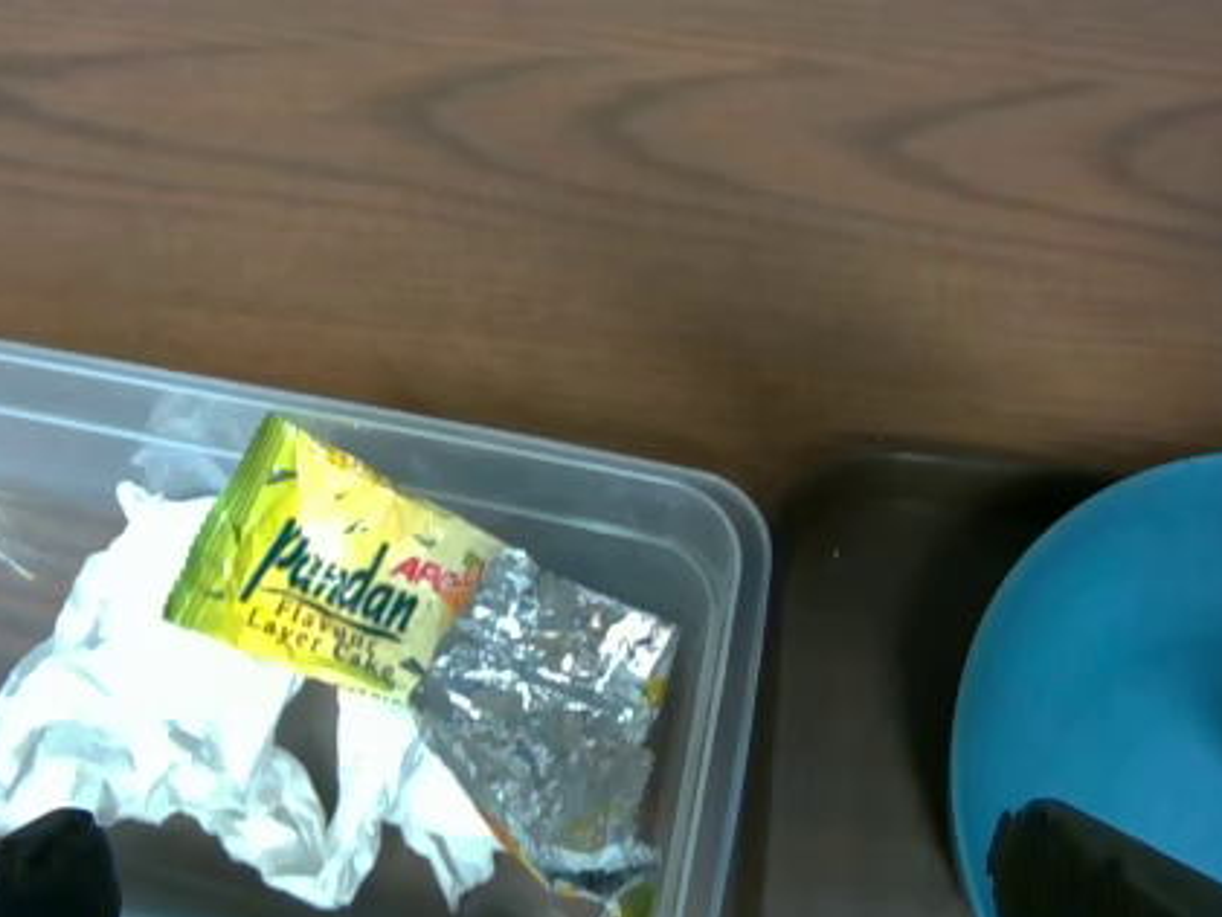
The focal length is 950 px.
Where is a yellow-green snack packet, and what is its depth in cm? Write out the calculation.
Position in the image: (341, 567)
Edge pixels: (213, 511), (440, 640)
Apparent size = √((440 − 213)² + (640 − 511)²) = 261 px
Physical size ≈ 6.5 cm
Distance = focal length × physical size ÷ apparent size = 950 × 6.5 ÷ 261 = 23.7 cm
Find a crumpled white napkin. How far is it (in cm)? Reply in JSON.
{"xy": [195, 729], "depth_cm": 25.4}
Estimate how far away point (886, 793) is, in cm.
28.2
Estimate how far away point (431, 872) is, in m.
0.285
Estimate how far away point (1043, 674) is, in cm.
27.2
